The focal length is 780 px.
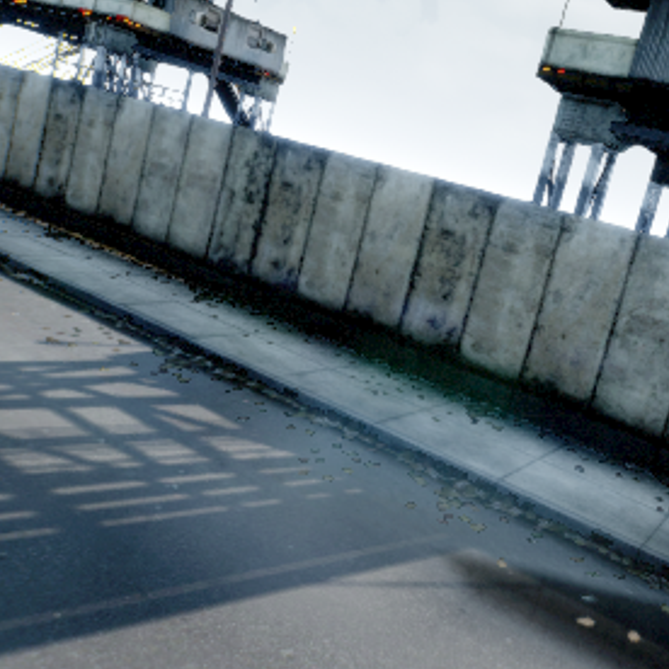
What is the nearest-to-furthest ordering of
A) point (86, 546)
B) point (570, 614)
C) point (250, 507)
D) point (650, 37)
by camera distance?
point (86, 546) < point (570, 614) < point (250, 507) < point (650, 37)

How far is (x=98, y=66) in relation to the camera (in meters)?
31.7

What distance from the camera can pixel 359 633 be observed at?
253 inches

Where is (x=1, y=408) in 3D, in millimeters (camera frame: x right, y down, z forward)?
(-3616, 774, 9149)

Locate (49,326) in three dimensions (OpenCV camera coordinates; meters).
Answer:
(-4.26, -0.18, 12.44)

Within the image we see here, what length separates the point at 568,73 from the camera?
50.0 ft

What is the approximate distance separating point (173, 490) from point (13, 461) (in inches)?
60.2

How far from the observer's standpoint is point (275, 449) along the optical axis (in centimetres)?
968

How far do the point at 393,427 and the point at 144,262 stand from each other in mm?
8782

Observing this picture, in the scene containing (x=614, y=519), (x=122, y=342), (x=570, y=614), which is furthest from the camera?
(x=122, y=342)

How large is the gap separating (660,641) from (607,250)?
20.2ft

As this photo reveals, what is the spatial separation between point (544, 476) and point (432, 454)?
1.54 meters

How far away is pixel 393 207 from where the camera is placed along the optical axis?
45.3 ft

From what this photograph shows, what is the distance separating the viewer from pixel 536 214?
40.0 feet

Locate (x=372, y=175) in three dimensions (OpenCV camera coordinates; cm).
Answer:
(74, -294, 1404)

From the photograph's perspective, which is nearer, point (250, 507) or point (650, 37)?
point (250, 507)

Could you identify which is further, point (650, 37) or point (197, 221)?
point (197, 221)

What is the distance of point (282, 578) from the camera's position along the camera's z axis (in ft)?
22.9

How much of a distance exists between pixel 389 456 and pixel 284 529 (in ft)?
8.95

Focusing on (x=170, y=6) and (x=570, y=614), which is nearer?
(x=570, y=614)

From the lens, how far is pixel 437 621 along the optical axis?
6806 millimetres

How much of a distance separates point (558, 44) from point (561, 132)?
2108 millimetres

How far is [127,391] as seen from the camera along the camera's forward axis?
1048 cm
